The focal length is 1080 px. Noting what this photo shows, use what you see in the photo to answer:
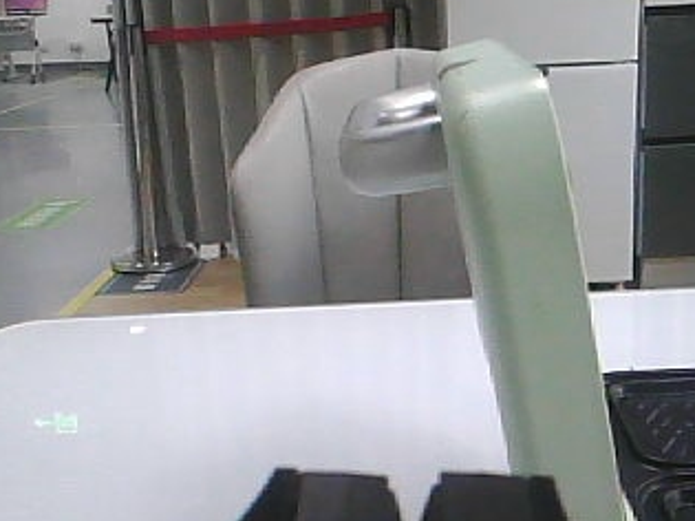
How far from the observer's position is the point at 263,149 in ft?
5.189

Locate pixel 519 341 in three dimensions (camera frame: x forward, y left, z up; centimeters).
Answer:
(31.7, -5.1, -2.4)

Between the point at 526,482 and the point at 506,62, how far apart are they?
26.1 centimetres

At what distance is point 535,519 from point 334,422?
23.80 inches

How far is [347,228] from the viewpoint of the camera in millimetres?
1662

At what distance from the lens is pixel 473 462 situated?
62.6 centimetres

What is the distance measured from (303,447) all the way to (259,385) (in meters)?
0.118

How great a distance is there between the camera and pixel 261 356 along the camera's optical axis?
83.8 cm

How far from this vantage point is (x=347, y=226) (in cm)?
166.2

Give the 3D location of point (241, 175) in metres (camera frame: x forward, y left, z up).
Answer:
(1.568, 0.151, 0.121)

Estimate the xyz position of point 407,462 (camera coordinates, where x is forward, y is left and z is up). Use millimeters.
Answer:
(635, -35, -119)

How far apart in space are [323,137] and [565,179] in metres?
1.344

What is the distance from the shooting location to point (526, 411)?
0.324 m

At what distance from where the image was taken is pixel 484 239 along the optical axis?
317 mm

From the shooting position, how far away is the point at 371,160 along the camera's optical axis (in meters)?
0.375

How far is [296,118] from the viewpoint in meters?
1.623

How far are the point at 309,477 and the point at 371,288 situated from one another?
5.159ft
